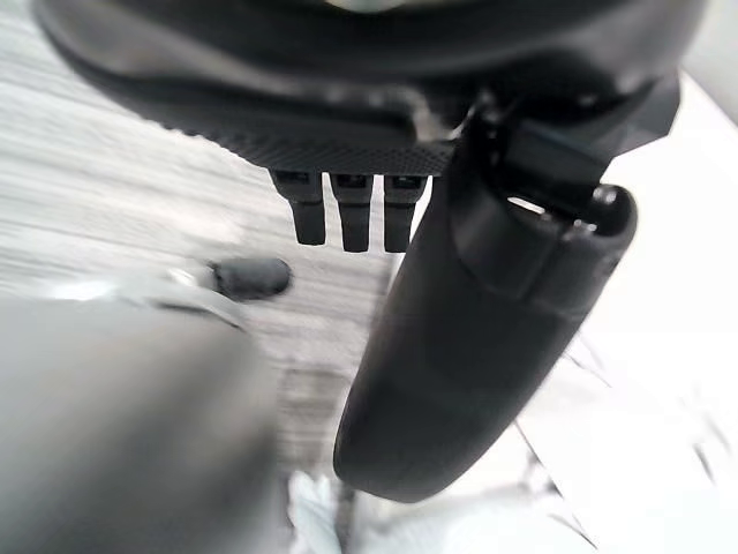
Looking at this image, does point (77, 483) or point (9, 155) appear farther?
point (9, 155)

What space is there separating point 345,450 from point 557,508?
24.1cm

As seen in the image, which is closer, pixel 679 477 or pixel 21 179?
pixel 679 477

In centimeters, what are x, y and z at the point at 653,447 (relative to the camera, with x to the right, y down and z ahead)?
(19.3, 11.3, 25.1)

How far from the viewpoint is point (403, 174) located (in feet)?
0.25

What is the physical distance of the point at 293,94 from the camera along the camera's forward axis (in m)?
0.05

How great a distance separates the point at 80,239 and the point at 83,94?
22.8cm

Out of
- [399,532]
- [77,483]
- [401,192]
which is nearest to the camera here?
[401,192]

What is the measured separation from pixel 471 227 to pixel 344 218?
120 mm

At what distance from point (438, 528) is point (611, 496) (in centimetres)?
12.2

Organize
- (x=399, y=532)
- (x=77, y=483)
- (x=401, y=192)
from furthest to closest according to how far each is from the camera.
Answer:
1. (x=399, y=532)
2. (x=77, y=483)
3. (x=401, y=192)

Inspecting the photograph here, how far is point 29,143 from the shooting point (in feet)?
1.68

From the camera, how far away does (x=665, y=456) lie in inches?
9.95

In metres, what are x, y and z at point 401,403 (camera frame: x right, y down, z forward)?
(0.003, 0.020, 0.061)

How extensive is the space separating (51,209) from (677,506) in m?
0.81

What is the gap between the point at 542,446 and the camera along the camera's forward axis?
0.25 metres

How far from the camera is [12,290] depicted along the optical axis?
495 millimetres

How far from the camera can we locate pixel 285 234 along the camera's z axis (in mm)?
618

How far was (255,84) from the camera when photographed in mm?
48

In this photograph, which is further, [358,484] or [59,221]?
[59,221]

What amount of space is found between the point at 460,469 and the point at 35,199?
711mm

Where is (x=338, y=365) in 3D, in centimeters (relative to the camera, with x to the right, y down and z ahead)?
(-8.6, 13.7, 63.7)

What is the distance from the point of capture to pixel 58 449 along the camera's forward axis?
15.3 centimetres
